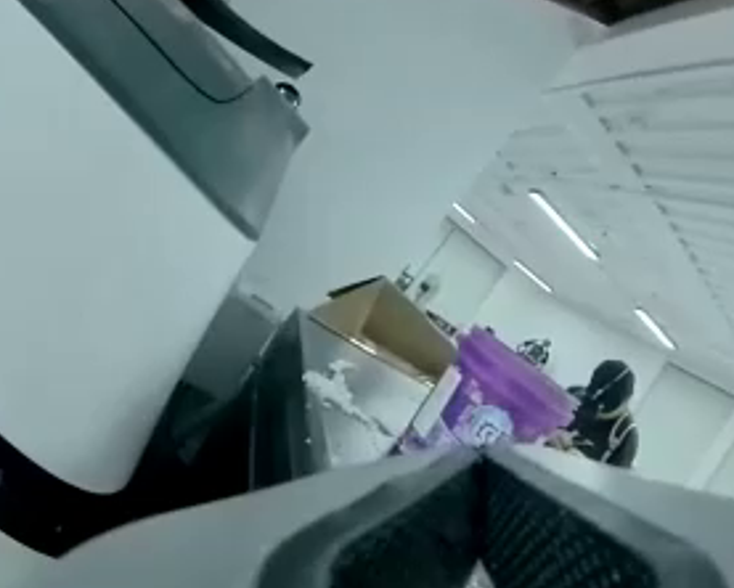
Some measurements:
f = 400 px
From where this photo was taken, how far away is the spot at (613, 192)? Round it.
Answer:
279 centimetres.
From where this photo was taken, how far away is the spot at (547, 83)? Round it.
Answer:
151 centimetres.
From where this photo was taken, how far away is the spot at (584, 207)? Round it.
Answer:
344 centimetres.
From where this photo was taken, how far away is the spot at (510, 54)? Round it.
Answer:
142 centimetres.
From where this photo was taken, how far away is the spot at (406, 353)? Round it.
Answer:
129 centimetres.
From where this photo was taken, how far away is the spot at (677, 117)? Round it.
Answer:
165 centimetres.
